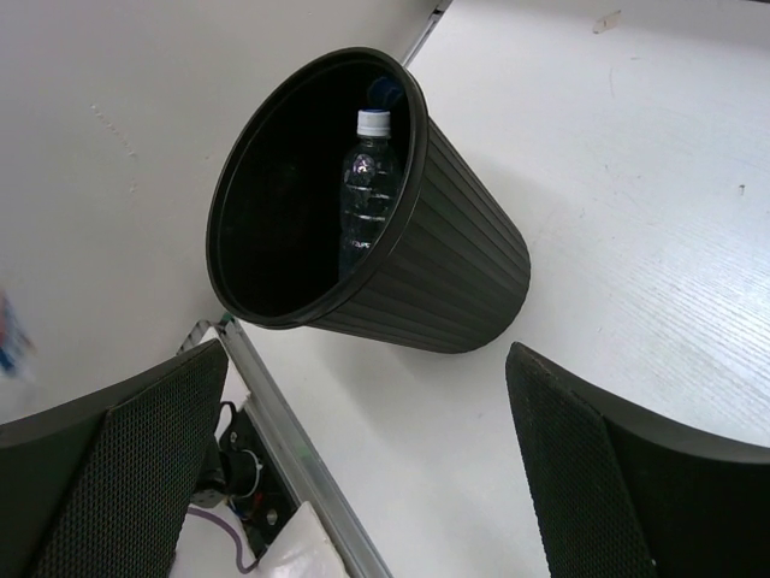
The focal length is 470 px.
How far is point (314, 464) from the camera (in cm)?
64.2
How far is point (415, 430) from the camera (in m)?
0.561
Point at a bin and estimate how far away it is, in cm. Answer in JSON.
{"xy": [445, 271], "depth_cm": 38.7}
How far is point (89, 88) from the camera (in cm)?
58.9
